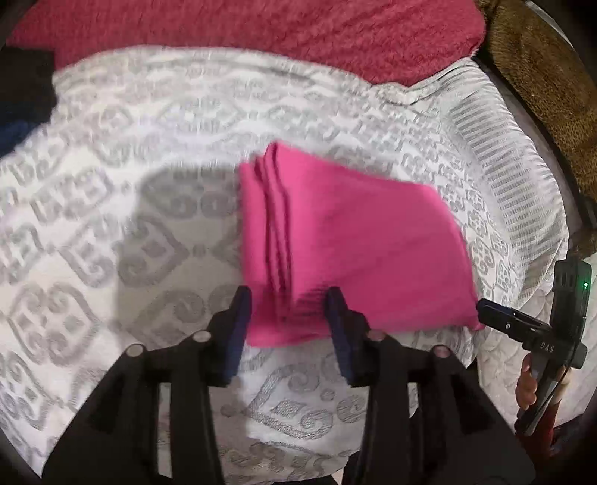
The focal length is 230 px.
Going by depth from the camera, is point <446, 222> the nearer one relative to point <213, 297>? Answer: nope
Is point <304, 240> nearer to the camera than point <240, 332>, or the other way round? Reply in plain English. Answer: point <240, 332>
So how far away from us is point <310, 165> in this picture? Report lengths in meters. Reply in plain English. Answer: Roughly 0.194 meters from the viewpoint.
What's the distance from my viewpoint to point <295, 162>? Report lengths in meters. Reply in plain English. Answer: It's 0.186 meters away.
